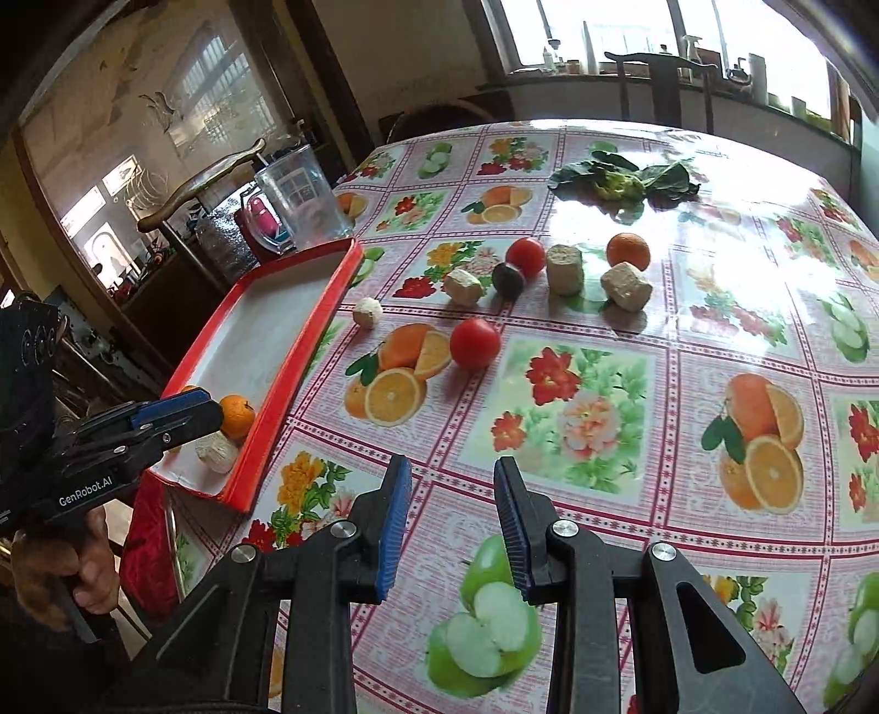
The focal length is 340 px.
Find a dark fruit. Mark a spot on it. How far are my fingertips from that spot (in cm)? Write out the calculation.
Where the fingertips would meet: pixel (450, 471), depth ≈ 12.9 cm
Dark fruit: pixel (508, 278), depth ≈ 24.2 cm
Forward = object depth − fingertip depth = 24.2 − 12.9 = 11.3 cm
Right of the fingertips ≈ 4.4 cm
Down from the fingertips ≈ -11.1 cm
Distance = √(forward² + right² + down²) = √(11.3² + 4.4² + (-11.1)²) = 16.4 cm
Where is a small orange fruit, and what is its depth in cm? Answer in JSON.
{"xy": [627, 246], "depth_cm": 21.1}
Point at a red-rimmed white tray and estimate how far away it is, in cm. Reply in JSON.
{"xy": [254, 348], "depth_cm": 32.1}
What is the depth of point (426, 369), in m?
0.233
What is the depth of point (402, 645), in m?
0.127
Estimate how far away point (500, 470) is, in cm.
11.0
